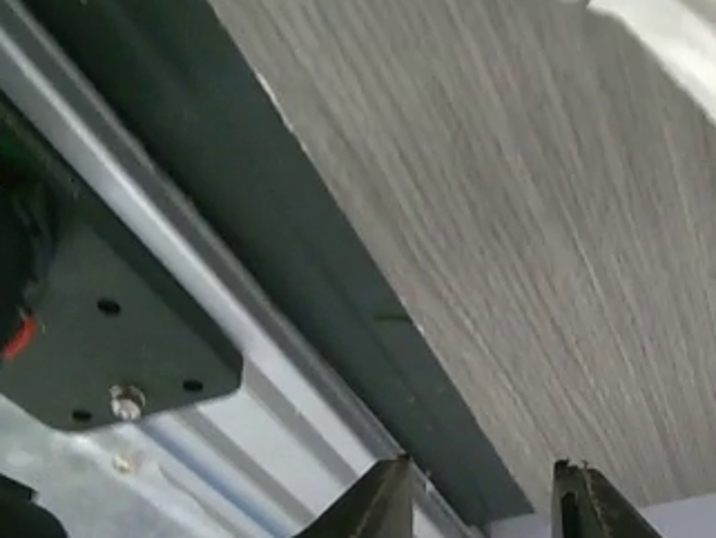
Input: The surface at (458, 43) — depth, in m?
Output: The depth is 0.197 metres.
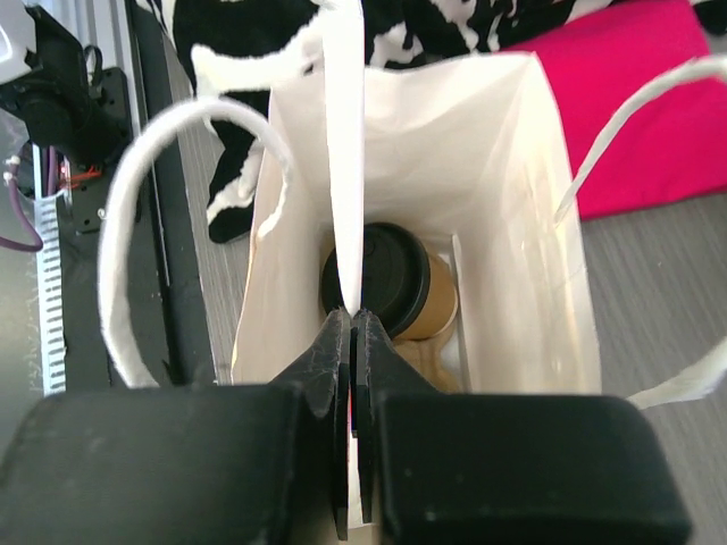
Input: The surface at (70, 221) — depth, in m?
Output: The depth is 0.471 metres.
